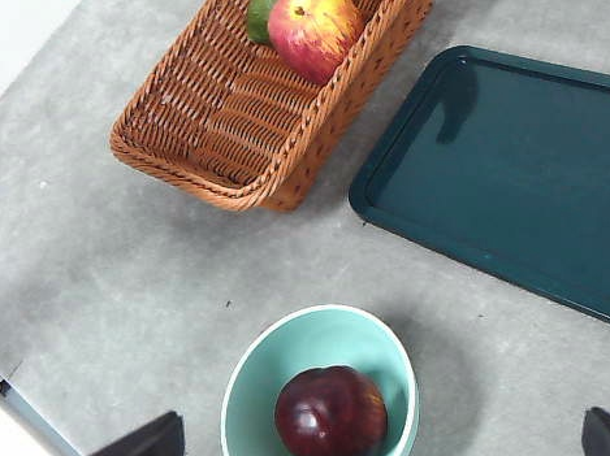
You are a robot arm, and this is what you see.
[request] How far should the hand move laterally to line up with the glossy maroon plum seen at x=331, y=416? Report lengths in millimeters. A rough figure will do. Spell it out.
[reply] Twenty-nine millimetres to the left.
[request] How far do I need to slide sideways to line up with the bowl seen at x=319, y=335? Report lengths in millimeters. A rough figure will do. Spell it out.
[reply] Forty millimetres to the left.
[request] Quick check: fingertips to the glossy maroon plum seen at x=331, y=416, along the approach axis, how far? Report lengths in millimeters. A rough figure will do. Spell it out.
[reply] One hundred sixty-five millimetres.
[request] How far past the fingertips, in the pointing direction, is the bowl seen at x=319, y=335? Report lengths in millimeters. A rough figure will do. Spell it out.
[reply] Two hundred twenty-one millimetres.
